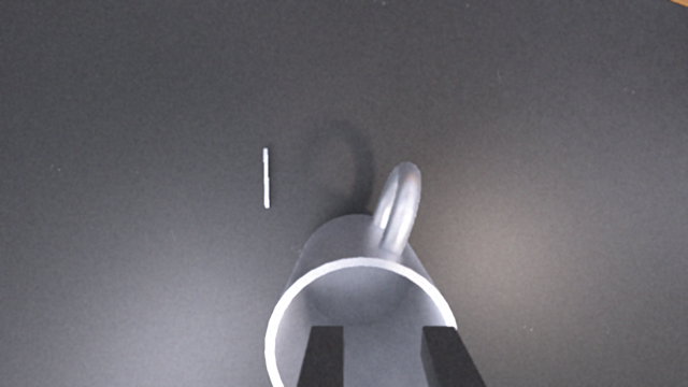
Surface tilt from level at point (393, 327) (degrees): 90
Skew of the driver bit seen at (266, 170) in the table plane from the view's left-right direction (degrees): 90
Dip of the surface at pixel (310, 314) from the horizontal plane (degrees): 90
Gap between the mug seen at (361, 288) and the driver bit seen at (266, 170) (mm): 30
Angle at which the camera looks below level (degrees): 83
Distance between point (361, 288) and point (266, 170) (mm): 92
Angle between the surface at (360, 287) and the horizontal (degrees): 0
